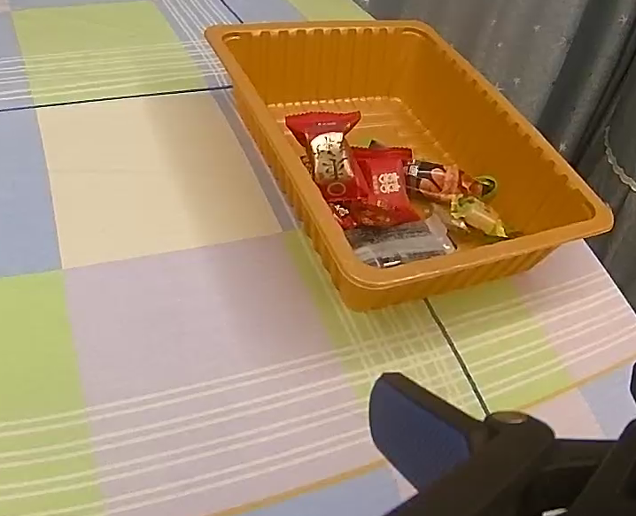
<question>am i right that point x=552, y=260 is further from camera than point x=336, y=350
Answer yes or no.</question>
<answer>Yes</answer>
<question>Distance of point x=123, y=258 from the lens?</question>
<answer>397 millimetres</answer>
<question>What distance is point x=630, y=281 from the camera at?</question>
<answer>1482 millimetres</answer>
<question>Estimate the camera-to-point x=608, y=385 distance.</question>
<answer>414 millimetres</answer>
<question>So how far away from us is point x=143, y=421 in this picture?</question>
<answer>325 millimetres</answer>
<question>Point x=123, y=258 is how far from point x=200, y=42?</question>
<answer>283 millimetres</answer>
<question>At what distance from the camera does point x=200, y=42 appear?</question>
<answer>593 millimetres</answer>
